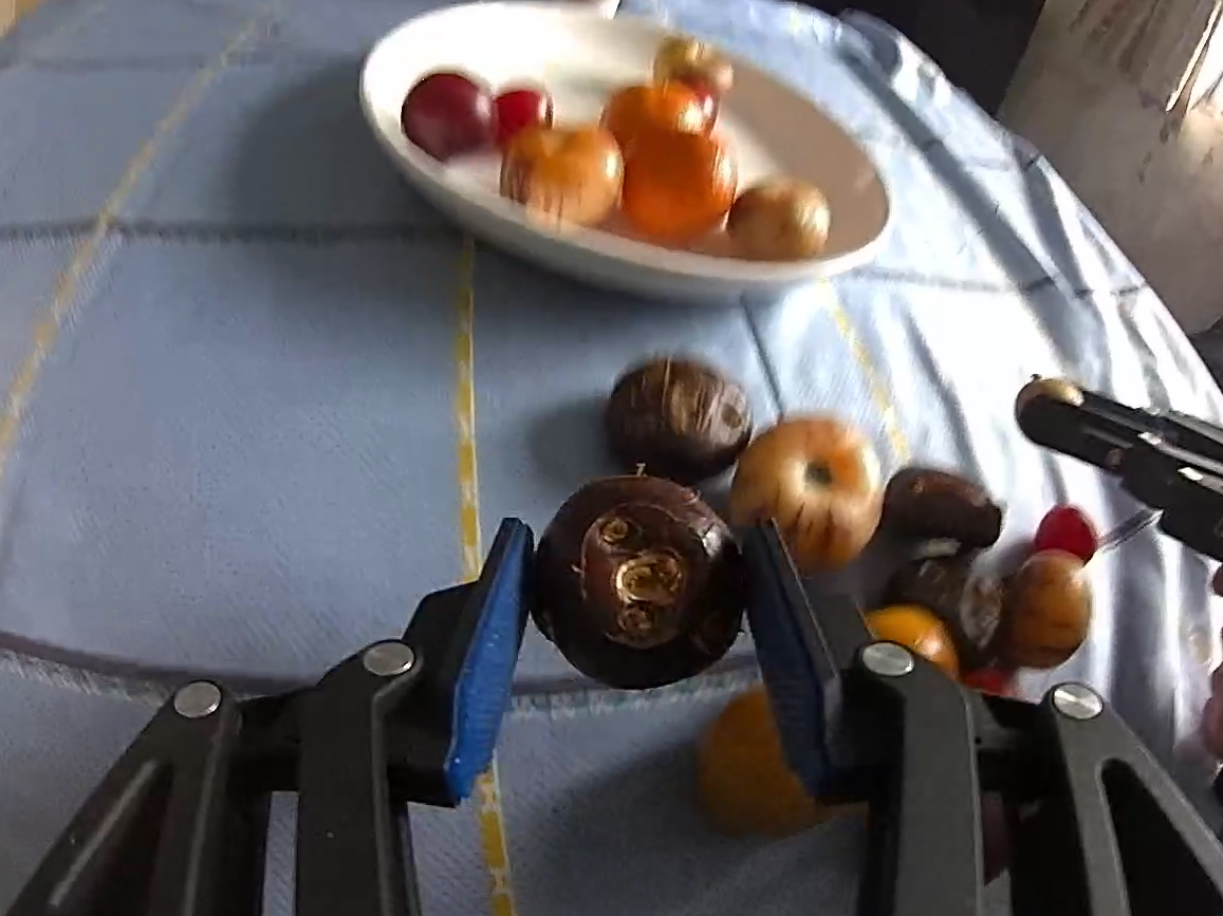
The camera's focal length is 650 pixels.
Suppose a laser rangefinder on the camera measures both. Which reflection returns later, the small red fruit located at [1064, 527] or the dark brown fruit located at [635, 565]?
the small red fruit
Should the camera swing left or right to carry the small red fruit located at [1064, 527] away from the centre of the view?
left
If the small red fruit located at [1064, 527] slid steadily leftward across the picture while the dark brown fruit located at [635, 565] stayed put, would their side-to-side gap shrink at first?
yes
